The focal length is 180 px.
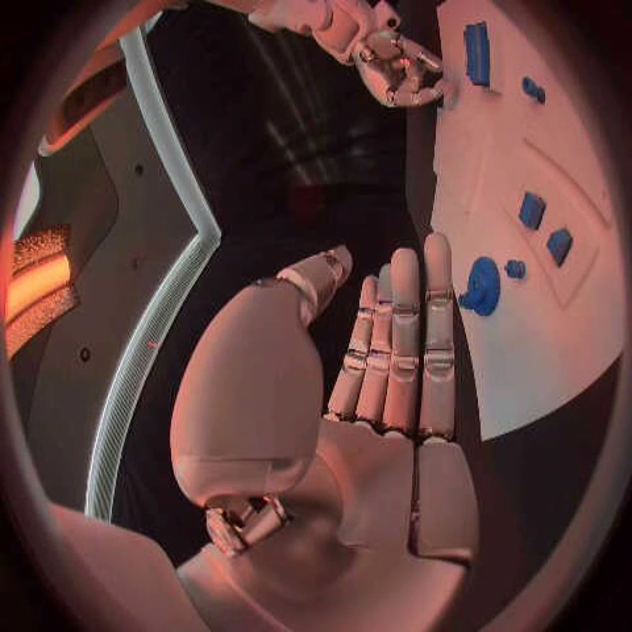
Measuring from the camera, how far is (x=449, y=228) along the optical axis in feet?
0.861

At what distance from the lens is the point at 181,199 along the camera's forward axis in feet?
3.694

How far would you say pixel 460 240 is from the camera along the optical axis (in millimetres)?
227

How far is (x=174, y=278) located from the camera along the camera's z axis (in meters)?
1.241

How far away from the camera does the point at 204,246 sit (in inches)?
55.92

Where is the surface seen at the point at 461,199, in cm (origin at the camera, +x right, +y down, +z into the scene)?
(21.1, -13.7, 19.1)

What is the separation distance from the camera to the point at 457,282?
25.2 centimetres

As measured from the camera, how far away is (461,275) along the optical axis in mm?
235

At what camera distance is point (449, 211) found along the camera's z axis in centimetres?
25.1

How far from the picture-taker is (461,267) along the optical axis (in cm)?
23.3

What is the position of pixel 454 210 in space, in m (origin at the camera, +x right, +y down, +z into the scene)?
(0.232, -0.143, 0.230)
